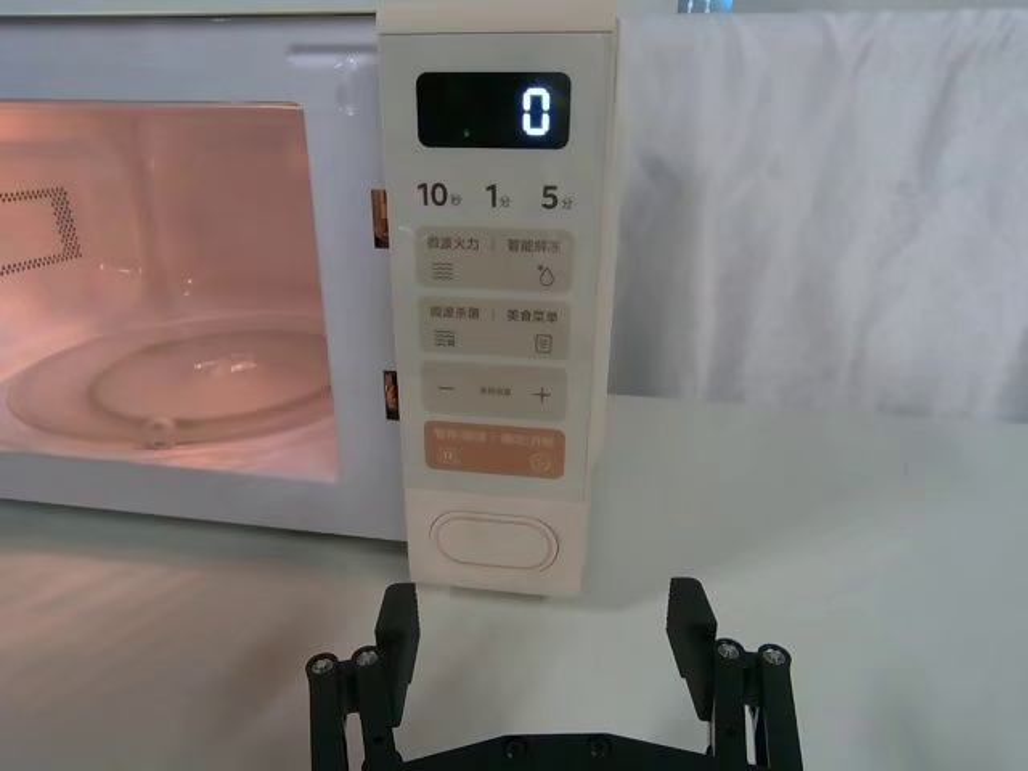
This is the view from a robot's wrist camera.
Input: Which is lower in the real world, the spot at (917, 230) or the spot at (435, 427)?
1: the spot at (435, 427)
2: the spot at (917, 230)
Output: 1: the spot at (435, 427)
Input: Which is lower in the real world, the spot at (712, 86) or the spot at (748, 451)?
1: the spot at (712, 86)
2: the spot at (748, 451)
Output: 2: the spot at (748, 451)
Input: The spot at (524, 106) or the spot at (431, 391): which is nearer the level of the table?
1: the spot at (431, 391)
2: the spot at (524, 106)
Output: 1: the spot at (431, 391)
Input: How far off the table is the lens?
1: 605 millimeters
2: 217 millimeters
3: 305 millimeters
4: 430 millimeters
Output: 2: 217 millimeters
